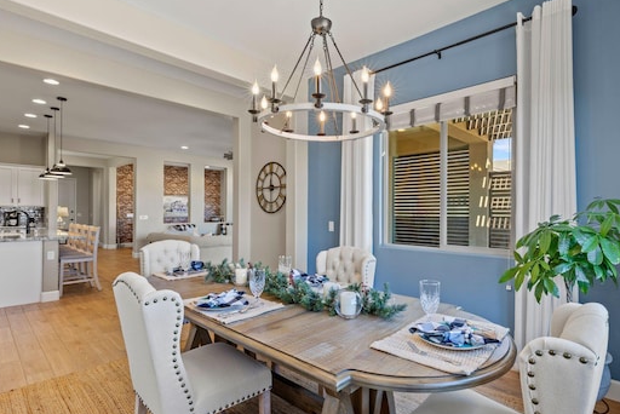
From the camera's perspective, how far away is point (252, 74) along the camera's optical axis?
3.95m

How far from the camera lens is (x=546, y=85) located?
7.91 feet

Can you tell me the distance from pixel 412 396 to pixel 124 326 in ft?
6.13

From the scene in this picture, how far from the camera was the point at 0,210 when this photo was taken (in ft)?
25.6

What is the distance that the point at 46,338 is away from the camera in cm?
369

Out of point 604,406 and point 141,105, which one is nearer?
point 604,406

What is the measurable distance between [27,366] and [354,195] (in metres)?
3.18

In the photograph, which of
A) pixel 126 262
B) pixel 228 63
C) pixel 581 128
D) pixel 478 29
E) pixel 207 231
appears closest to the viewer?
pixel 581 128

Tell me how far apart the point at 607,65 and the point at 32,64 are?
15.3 feet

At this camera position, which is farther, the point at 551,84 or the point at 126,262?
the point at 126,262

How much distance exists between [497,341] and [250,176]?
410cm

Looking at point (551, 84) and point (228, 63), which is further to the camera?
point (228, 63)

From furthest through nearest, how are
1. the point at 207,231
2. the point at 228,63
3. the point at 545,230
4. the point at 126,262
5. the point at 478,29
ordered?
the point at 207,231
the point at 126,262
the point at 228,63
the point at 478,29
the point at 545,230

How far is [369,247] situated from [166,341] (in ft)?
7.96

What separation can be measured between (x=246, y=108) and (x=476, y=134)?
318cm

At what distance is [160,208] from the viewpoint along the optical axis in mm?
9849

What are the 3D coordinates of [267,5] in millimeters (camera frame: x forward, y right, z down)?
(2941, -332, -1622)

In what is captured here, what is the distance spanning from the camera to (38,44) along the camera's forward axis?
349 cm

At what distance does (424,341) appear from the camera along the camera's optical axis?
54.0 inches

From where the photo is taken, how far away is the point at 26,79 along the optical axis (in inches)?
181

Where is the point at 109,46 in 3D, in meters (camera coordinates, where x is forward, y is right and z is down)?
(3.61, -1.90, -1.53)

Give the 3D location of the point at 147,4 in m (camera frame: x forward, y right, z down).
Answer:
(3.05, -1.31, -1.64)

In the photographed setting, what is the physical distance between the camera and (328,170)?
4146 mm
